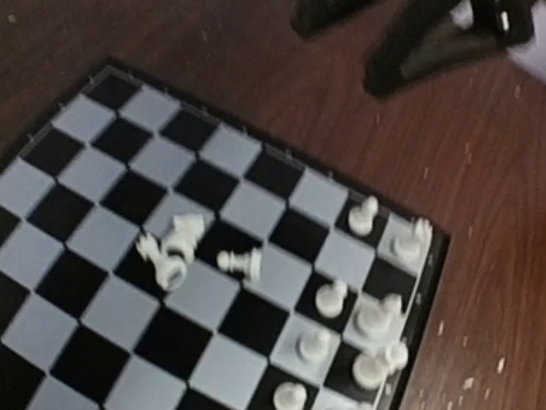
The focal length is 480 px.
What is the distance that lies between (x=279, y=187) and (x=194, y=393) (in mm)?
138

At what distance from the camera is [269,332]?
25.0 cm

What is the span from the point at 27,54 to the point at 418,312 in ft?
1.138

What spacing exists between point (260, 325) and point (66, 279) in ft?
0.356

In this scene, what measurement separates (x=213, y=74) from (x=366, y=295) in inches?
8.17

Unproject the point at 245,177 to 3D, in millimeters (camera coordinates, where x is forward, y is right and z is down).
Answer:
(301, -17, -17)

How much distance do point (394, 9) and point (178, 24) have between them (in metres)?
0.246

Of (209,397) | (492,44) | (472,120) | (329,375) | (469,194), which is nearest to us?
(492,44)

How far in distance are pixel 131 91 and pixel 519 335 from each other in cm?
32.6

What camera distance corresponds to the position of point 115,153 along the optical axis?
11.37 inches

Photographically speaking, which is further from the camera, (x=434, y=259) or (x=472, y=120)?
(x=472, y=120)

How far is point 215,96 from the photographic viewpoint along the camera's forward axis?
35.6 centimetres

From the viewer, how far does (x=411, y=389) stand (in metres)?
0.266

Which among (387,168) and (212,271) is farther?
(387,168)

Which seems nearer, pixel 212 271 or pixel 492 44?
pixel 492 44

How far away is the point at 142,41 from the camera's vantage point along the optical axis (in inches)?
14.63

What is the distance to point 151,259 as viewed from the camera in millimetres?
256

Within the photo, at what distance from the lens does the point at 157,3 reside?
0.404m

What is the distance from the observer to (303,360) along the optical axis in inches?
9.65

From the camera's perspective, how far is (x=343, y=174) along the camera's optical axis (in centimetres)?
32.2

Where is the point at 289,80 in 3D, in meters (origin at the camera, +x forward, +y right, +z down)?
(0.384, 0.012, -0.102)

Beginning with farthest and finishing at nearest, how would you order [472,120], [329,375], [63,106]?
[472,120] → [63,106] → [329,375]

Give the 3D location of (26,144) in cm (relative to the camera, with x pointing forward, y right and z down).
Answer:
(27.8, -15.7, -4.1)
